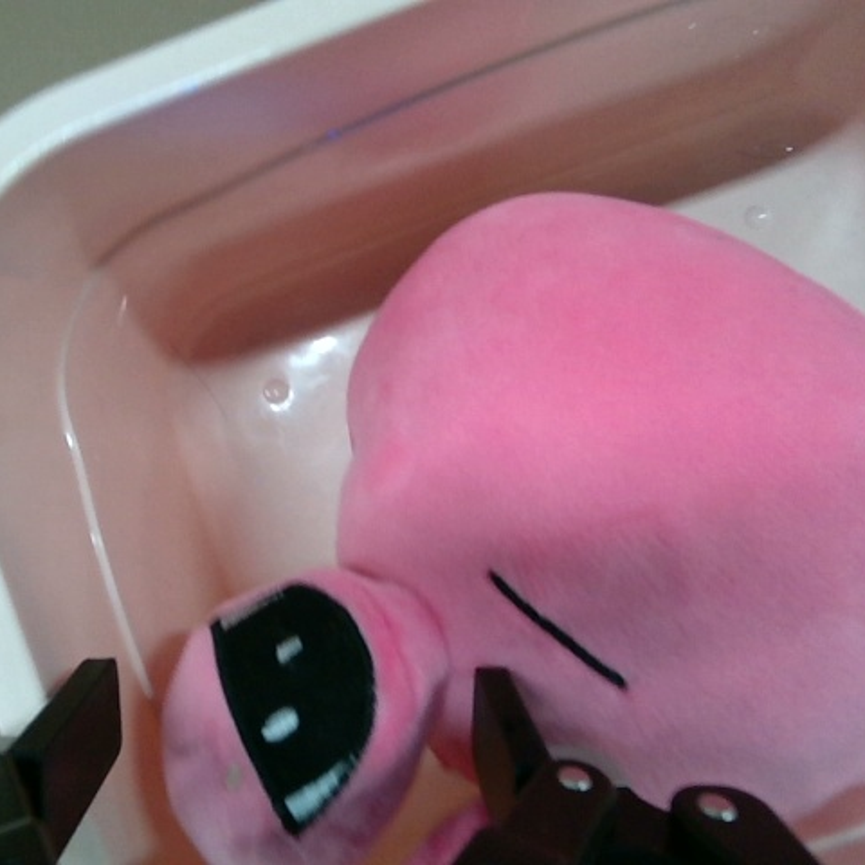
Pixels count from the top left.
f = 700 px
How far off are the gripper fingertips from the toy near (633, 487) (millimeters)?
The fingertips are 88 millimeters from the toy near (633, 487).
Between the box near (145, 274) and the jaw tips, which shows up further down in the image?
The jaw tips are further down in the image.
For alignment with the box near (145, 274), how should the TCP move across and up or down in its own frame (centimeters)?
To line the gripper up with the box near (145, 274) in its own frame, it should move 4.9 centimeters to the left and 10.2 centimeters up.
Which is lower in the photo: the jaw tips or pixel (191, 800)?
Pixel (191, 800) is lower in the photo.
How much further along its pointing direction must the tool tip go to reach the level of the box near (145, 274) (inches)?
2.3 inches ahead.
